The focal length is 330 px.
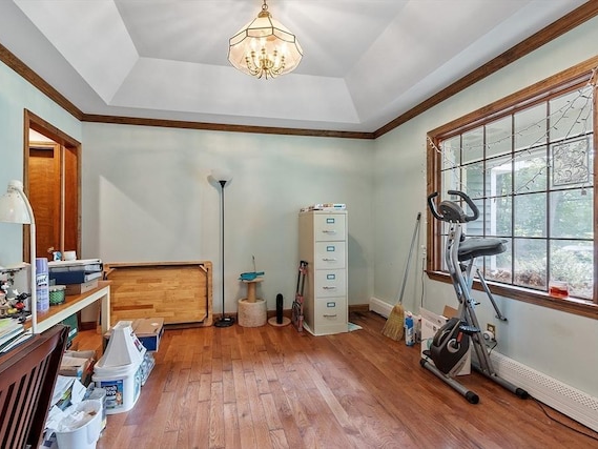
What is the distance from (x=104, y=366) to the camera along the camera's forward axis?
2147 millimetres

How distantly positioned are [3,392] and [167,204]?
3381mm

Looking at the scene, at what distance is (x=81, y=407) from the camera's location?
186 cm

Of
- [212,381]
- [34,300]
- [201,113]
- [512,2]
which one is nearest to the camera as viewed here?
[34,300]

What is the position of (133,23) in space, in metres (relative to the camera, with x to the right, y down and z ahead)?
(-1.35, -1.64, 2.72)

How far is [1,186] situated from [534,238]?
3859 mm

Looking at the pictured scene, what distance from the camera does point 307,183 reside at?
4.37m

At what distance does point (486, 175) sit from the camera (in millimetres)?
2876

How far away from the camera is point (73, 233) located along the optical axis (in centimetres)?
368

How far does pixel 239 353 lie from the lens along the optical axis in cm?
310

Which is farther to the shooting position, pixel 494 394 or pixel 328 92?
pixel 328 92

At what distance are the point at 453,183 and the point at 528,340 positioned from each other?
5.01 feet

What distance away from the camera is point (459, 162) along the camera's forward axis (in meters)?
3.16

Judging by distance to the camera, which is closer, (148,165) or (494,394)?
(494,394)

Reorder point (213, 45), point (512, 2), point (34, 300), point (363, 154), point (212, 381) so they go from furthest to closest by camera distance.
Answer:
point (363, 154)
point (213, 45)
point (212, 381)
point (512, 2)
point (34, 300)

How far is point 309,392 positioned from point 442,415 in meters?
0.88

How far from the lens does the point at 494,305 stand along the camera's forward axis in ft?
8.10

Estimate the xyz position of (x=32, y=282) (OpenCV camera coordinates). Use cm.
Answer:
(-137, 30, 171)

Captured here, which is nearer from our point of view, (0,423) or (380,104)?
(0,423)

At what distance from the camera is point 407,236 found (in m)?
3.79

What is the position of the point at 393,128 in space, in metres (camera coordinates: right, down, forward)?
(1.17, -1.18, 4.09)

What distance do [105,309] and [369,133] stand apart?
12.1ft

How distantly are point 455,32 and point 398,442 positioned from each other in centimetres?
269
